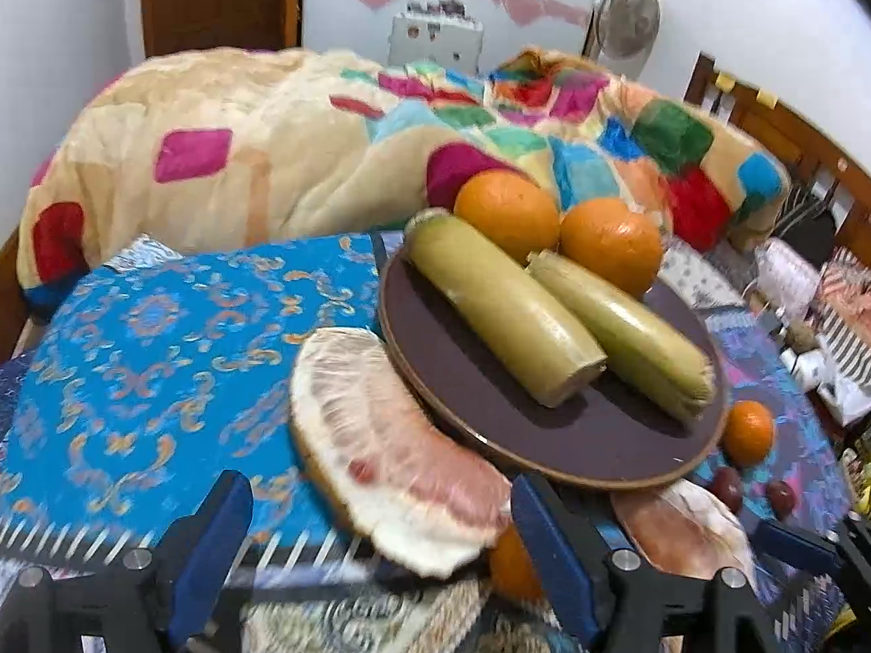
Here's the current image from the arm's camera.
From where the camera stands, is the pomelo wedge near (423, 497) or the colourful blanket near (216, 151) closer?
The pomelo wedge

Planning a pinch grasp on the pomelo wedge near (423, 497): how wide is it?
0.046 m

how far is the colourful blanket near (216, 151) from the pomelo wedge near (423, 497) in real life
0.433 m

